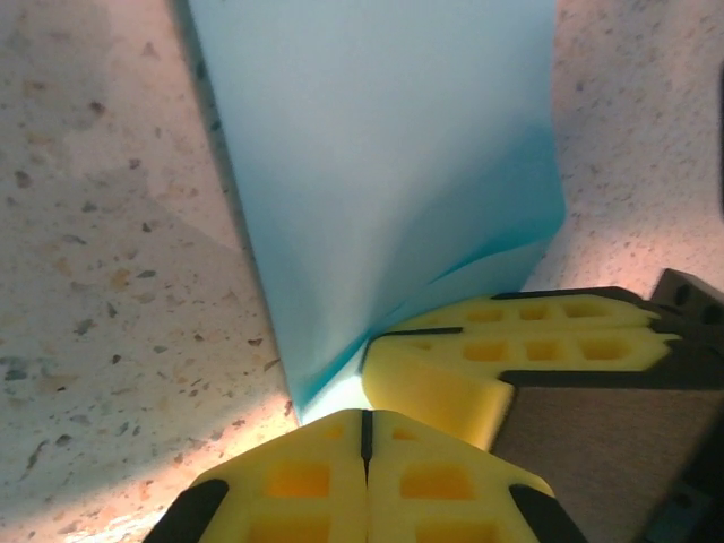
Estimate how far from the lens the surface at column 643, row 405 is. A rough figure will do. -> 76 mm
Estimate how far from the lens the surface at column 210, row 342 is. A rough figure will do. -> 85 mm
Estimate how far from the lens the surface at column 190, row 201 is. A rough figure will do. -> 74 mm
Estimate how far from the lens the surface at column 284, row 95 is. A rough figure will do. -> 77 mm
Estimate how far from the lens the surface at column 224, row 352 is. A rough figure will do. -> 88 mm
Estimate how far from the lens the surface at column 25, row 289 is. A rough figure will do. -> 64 mm
Let me check the distance from the surface at column 190, row 201 to the surface at column 643, row 405. A rough figure will do. -> 86 mm
Is the surface at column 423, row 303 nearer than 200 mm to the camera or not? -> yep
